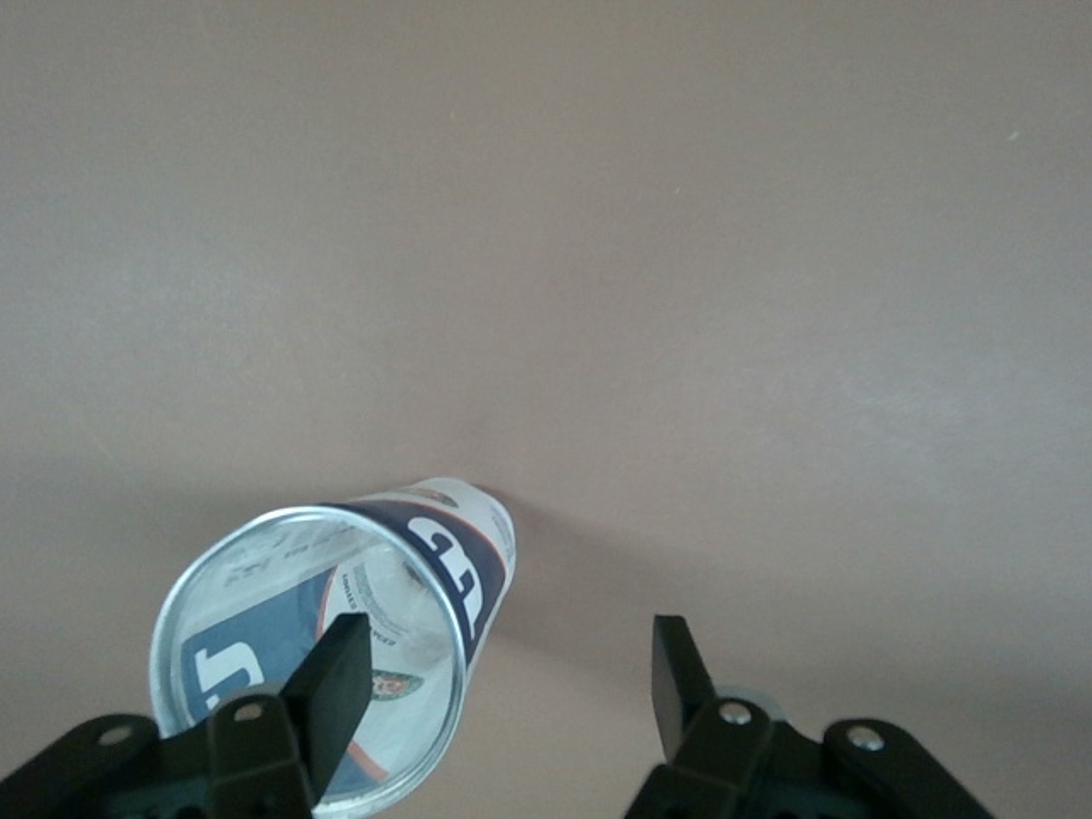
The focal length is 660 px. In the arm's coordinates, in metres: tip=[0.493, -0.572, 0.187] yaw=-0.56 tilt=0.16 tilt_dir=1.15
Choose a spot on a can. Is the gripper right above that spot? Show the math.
Can: at (449, 562)
Spot straight below the gripper: (542, 555)
Gap right in the image ≈ -0.020 m
Gap up in the image ≈ 0.022 m
Image right, in the arm's axes = (cos(yaw), sin(yaw)) = (cos(-0.56), sin(-0.56)) = (0.847, -0.531)
Image up, in the arm's axes = (-sin(yaw), cos(yaw)) = (0.531, 0.847)
Move = gap right × image right + gap up × image up = -0.020 × (0.847, -0.531) + 0.022 × (0.531, 0.847) = (-0.005, 0.029) m
Goal = tip + move = (0.493, -0.572) + (-0.005, 0.029) = (0.488, -0.543) m
Distance to move = √((-0.005)² + 0.029²) = 0.029 m
Lined up (within 0.02 m)? 0.029 ≥ 0.02, so no
